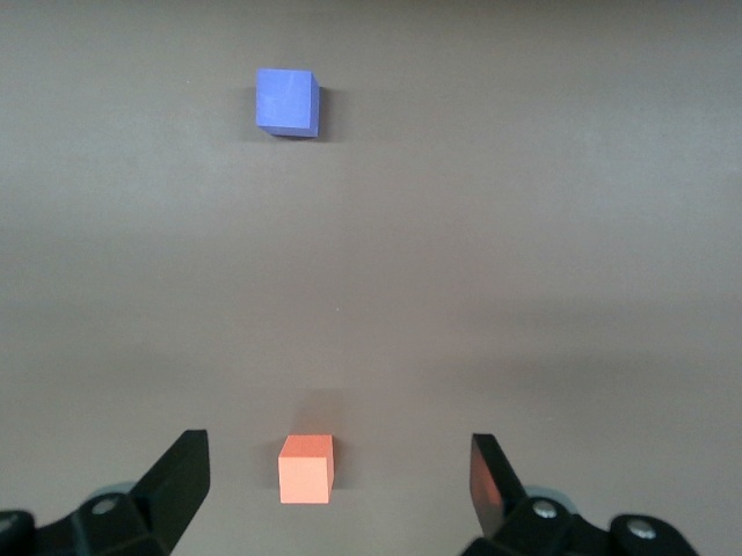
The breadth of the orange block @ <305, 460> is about 69 mm.
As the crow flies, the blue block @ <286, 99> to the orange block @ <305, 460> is 427 mm.
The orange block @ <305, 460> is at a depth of 556 mm.
